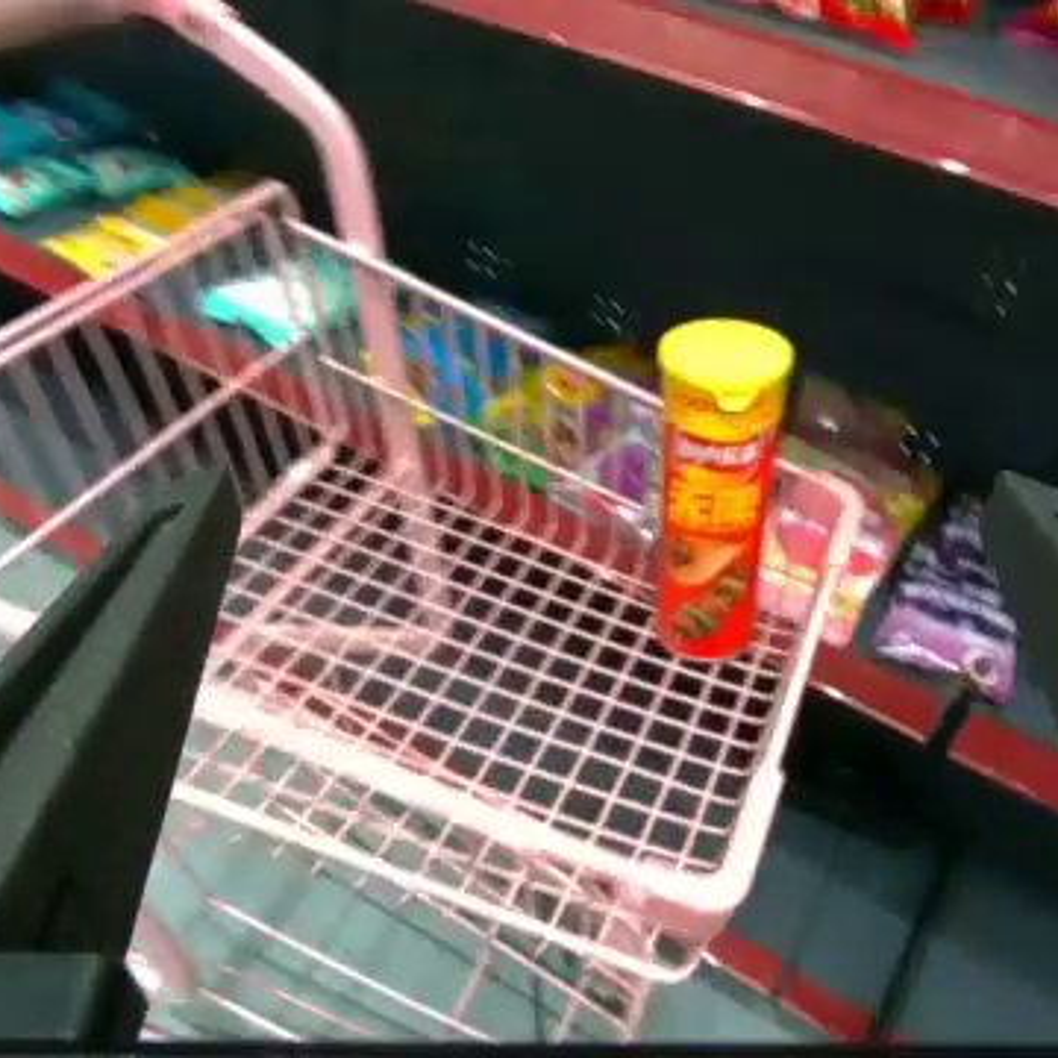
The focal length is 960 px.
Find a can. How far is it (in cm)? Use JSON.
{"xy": [724, 483], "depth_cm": 52.8}
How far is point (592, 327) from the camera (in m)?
1.081
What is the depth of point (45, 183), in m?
1.122
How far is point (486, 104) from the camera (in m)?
0.983
